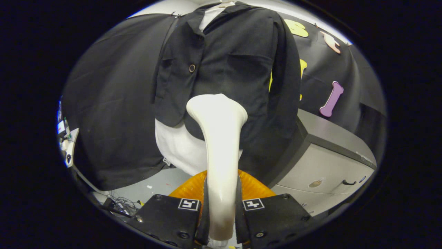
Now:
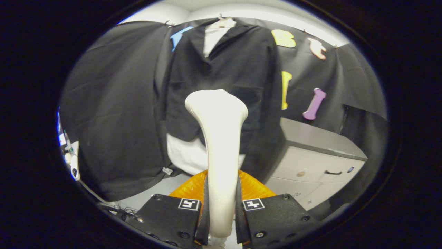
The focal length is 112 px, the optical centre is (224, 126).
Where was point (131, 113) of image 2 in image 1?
[132, 99]
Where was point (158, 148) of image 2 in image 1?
hidden
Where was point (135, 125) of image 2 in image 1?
[136, 110]
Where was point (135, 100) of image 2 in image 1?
[138, 87]
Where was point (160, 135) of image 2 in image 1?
hidden
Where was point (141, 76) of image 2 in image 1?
[144, 66]
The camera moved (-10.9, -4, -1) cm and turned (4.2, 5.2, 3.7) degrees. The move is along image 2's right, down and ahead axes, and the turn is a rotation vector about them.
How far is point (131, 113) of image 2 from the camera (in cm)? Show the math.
In image 1: (132, 99)
Lens distortion: too large to triangulate
Depth by eye ≈ 55.2 cm
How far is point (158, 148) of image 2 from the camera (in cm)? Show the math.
In image 1: hidden, so can't triangulate
Depth by eye ≈ 77.9 cm
